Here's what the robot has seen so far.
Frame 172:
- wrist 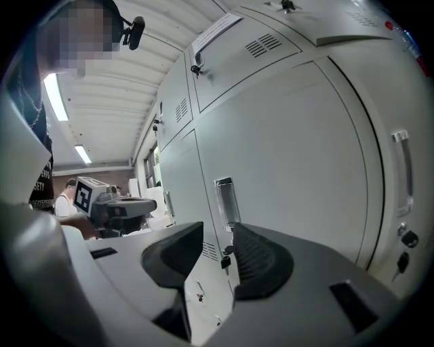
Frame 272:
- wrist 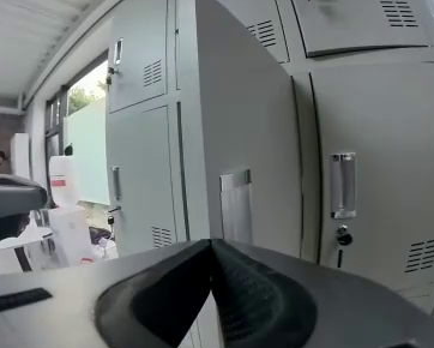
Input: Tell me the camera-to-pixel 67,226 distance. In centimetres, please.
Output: 134.2 cm
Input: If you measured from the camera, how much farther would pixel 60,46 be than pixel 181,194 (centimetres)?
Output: 107.9 cm
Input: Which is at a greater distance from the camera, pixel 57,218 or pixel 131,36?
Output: pixel 57,218
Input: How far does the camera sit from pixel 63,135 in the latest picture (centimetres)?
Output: 237.5 cm
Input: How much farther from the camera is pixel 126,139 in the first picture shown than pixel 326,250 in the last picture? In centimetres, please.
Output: 210.1 cm
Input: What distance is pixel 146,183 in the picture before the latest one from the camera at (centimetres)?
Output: 343.4 cm
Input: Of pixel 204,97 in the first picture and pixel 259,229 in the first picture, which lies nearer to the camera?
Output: pixel 259,229 in the first picture
